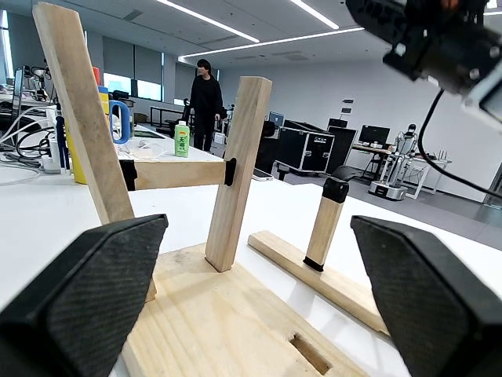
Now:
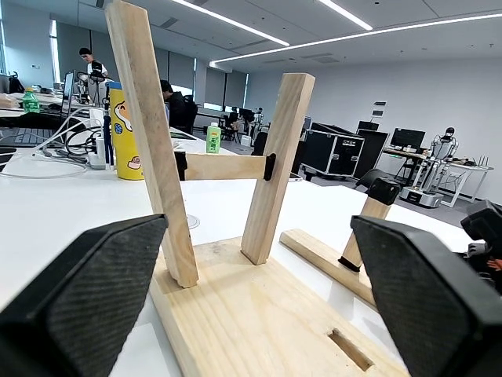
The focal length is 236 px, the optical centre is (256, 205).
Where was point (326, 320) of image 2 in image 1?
[288, 324]
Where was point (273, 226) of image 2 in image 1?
[236, 231]
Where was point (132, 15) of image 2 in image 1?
[60, 17]
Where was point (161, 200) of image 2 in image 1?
[107, 213]
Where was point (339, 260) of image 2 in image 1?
[304, 260]
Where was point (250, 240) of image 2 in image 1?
[214, 247]
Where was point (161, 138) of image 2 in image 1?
[102, 148]
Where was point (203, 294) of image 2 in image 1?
[161, 309]
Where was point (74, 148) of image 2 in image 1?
[26, 151]
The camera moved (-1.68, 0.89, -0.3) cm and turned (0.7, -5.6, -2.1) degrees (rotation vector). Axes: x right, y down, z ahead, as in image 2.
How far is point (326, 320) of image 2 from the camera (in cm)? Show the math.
Same point in image 1: (288, 324)
Lens distortion: small
Without the rotation = (288, 324) rotated by (-0.7, 5.6, 2.1) degrees = (308, 331)
Disparity in x = 308 - 326 = -18 px
Pixels from centre = 308 - 256 = 52 px
Depth = (focal length * move right - pixels from centre * move ahead) / disparity = (236 * (-1.68) - 52 * (-0.3)) / (-18) = (-396.48 - (-15.6)) / (-18) = -380.88 / (-18) = 21.2 cm
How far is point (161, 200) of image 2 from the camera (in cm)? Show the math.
Same point in image 1: (107, 213)
Lens distortion: small
Without the rotation = (107, 213) rotated by (-0.7, 5.6, 2.1) degrees = (137, 211)
Disparity in x = 137 - 161 = -24 px
Pixels from centre = 137 - 256 = -119 px
Depth = (focal length * move right - pixels from centre * move ahead) / disparity = (236 * (-1.68) - (-119) * (-0.3)) / (-24) = (-396.48 - 35.7) / (-24) = -432.18 / (-24) = 18.0 cm
